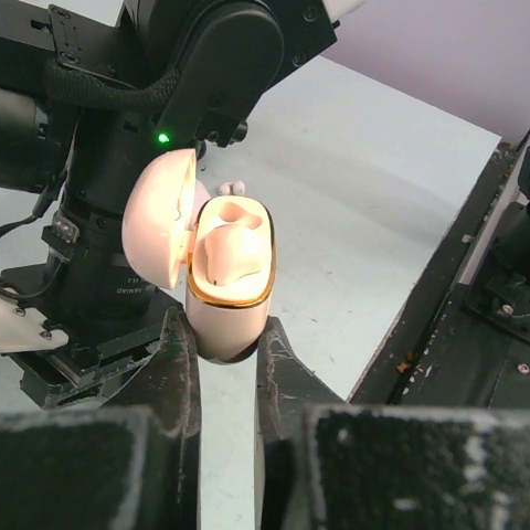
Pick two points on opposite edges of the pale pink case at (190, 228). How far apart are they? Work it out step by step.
Real span: about 5.0 cm
Endpoints: (144, 170), (265, 321)
Apparent span = sqrt((265 - 144)^2 + (321 - 170)^2) = 193 px
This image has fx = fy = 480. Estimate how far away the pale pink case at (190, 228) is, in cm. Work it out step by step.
Depth = focal length * real span / apparent span = 480 * 5.0 / 193 = 12.4 cm
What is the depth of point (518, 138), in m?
0.707
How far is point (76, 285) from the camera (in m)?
0.225
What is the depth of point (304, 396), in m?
0.082
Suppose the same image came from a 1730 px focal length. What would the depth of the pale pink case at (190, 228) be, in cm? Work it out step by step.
Depth = focal length * real span / apparent span = 1730 * 5.0 / 193 = 44.8 cm
